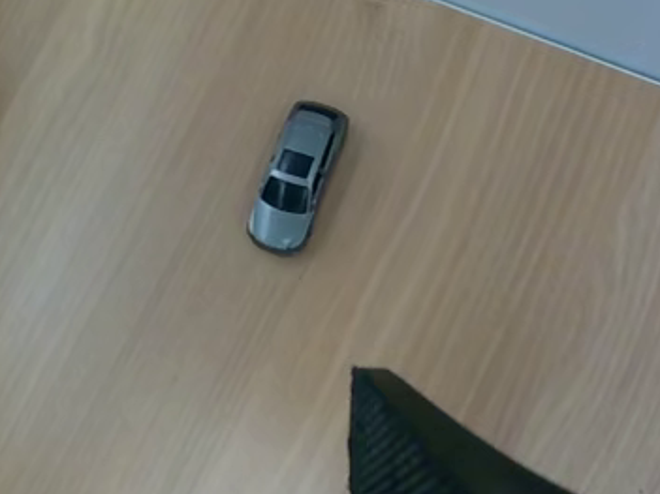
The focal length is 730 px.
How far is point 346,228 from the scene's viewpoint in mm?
317

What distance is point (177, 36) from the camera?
332 millimetres

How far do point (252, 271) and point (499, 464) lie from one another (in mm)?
235

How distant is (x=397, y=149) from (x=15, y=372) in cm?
19.5

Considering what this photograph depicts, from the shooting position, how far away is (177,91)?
12.92 inches

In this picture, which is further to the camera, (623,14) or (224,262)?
(224,262)

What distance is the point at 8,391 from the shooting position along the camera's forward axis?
30.9 centimetres

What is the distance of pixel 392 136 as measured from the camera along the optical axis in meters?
0.32

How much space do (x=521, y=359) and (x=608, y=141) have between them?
0.10 meters

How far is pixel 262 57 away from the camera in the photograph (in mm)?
330

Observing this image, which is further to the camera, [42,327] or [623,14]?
[42,327]

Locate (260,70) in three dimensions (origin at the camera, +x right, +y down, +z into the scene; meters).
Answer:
(-0.032, -0.081, 0.329)

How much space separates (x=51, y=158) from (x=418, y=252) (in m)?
0.17

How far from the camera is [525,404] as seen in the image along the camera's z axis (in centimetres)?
30.6

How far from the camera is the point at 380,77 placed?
32.7 centimetres

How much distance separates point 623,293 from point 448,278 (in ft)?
0.22

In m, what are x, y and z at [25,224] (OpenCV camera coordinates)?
(-0.140, -0.010, 0.320)

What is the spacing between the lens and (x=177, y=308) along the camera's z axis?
0.31 metres

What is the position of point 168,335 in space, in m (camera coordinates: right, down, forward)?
(-0.070, 0.038, 0.312)

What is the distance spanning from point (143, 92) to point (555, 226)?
0.19 metres
